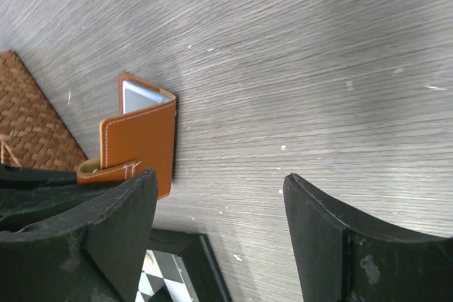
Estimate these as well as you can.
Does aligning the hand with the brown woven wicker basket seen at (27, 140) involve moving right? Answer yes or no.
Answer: No
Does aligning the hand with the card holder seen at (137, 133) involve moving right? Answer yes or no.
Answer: No
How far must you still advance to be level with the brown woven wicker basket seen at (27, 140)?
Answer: The brown woven wicker basket seen at (27, 140): 15.8 centimetres.
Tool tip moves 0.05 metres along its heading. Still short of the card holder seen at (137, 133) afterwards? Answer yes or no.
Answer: Yes
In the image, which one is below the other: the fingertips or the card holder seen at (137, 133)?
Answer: The fingertips appear below the card holder seen at (137, 133) in the image.
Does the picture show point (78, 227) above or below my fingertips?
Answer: Point (78, 227) appears below the fingertips in the picture.
